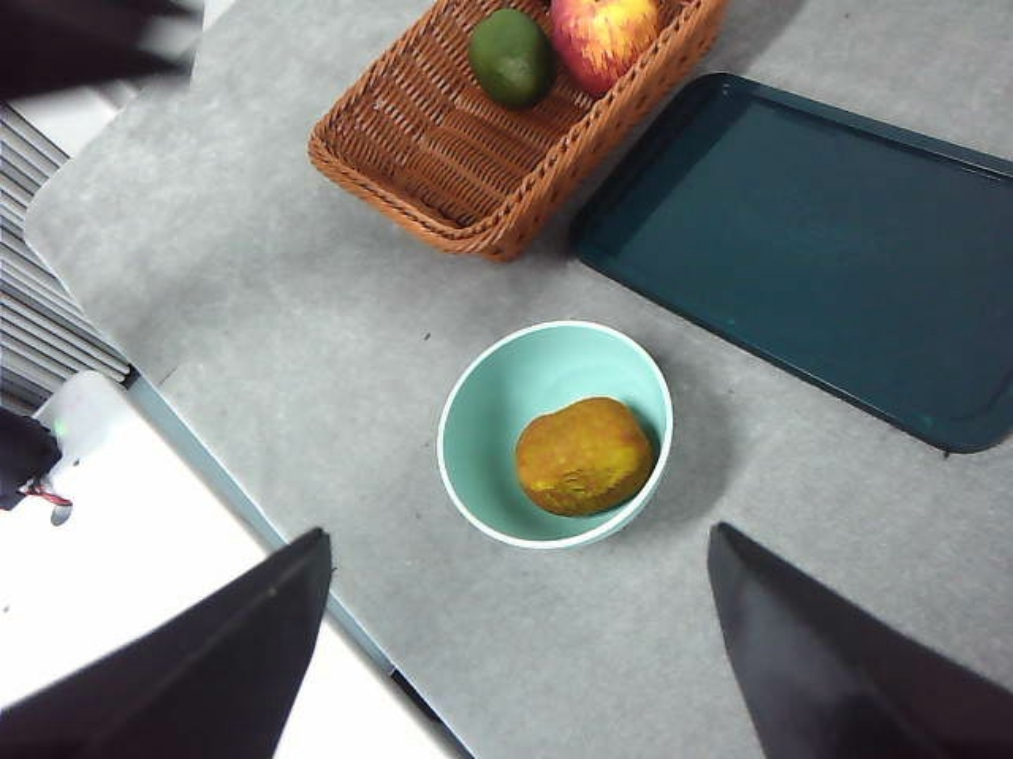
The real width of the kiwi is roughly 6.8 cm.
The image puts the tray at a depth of 40.7 cm.
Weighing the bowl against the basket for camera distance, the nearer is the bowl.
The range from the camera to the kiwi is 34.9 cm.
